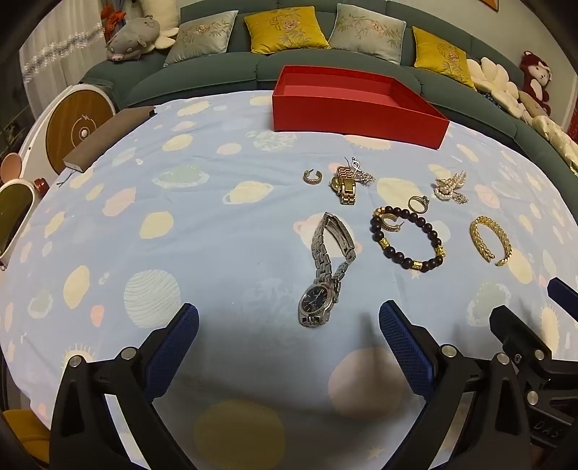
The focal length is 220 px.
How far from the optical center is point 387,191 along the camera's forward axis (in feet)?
0.64

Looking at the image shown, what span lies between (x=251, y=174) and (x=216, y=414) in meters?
0.20

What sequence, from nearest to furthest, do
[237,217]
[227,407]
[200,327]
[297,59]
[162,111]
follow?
1. [227,407]
2. [200,327]
3. [237,217]
4. [162,111]
5. [297,59]

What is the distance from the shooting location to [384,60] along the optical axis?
77.5cm

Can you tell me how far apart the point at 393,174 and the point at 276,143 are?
13.5cm

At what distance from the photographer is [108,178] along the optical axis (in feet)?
0.73

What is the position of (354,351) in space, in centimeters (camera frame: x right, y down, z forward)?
(3.8, 6.3, 11.6)

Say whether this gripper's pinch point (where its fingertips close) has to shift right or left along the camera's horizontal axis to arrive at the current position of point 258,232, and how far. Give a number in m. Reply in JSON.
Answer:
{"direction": "left", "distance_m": 0.023}

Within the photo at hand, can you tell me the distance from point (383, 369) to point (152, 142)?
377mm

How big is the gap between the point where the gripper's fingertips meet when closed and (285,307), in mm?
6

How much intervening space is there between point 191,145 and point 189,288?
0.652 feet

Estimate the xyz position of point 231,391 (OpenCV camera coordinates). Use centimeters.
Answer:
(-3.3, 8.3, 10.2)

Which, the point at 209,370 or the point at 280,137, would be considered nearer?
the point at 209,370

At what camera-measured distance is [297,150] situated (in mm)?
231

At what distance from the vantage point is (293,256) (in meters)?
0.15

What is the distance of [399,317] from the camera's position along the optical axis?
91 mm

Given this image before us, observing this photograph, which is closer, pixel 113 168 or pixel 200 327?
pixel 200 327

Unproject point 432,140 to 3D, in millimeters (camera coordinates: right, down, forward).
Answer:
(197, -141, 241)

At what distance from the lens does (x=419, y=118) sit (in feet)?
0.71

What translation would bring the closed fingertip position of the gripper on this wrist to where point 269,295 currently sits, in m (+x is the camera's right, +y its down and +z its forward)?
(-0.013, -0.002, 0.007)

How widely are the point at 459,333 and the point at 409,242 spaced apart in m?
0.08

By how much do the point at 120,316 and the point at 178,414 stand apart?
0.267 ft

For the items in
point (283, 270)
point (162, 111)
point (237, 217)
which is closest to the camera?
point (283, 270)

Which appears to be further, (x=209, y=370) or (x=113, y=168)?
(x=113, y=168)

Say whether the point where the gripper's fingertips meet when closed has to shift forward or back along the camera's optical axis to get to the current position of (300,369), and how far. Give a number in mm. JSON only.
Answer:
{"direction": "back", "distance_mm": 20}

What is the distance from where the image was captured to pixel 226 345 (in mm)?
118

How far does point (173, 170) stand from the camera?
217mm
